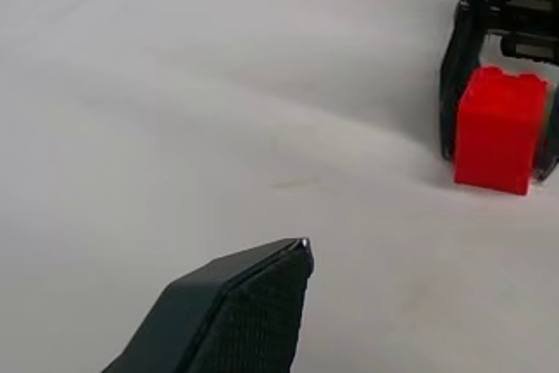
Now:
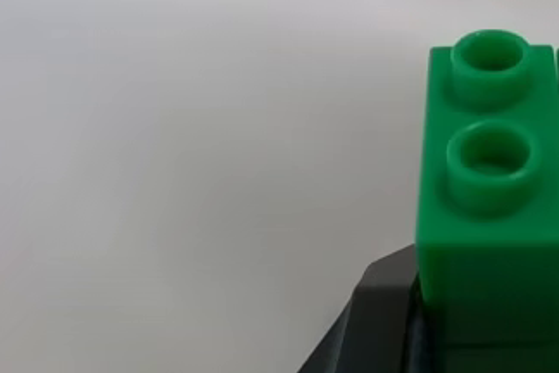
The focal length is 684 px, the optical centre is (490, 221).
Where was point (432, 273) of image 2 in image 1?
on the gripper
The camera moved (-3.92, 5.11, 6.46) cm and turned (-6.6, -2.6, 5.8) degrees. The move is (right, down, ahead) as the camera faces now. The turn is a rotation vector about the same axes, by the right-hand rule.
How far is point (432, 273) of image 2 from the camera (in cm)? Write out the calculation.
Same point in image 1: it moves with the camera, so can't triangulate
Depth: about 7.3 cm
